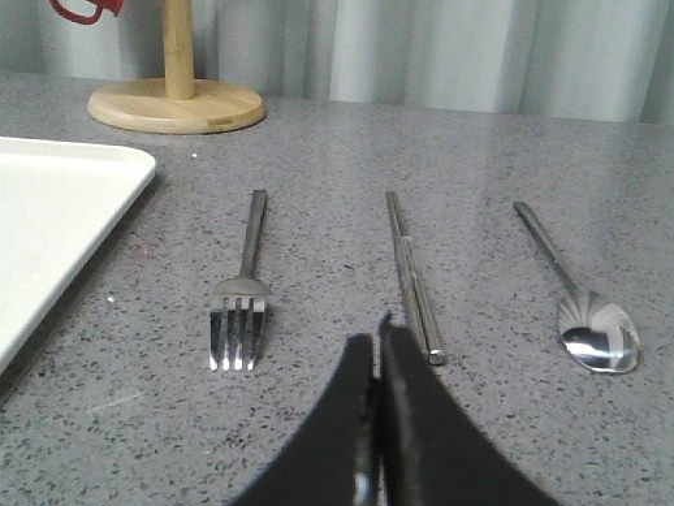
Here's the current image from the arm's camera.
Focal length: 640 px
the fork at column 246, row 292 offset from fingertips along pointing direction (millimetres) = 162
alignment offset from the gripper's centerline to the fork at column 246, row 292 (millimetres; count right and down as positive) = [-60, 70]
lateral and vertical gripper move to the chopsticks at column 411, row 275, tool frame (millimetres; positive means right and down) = [18, 85]
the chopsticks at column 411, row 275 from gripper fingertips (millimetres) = 226
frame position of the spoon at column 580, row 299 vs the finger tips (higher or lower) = higher
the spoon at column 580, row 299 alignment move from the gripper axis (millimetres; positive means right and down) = [102, 88]
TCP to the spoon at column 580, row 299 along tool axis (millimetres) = 189
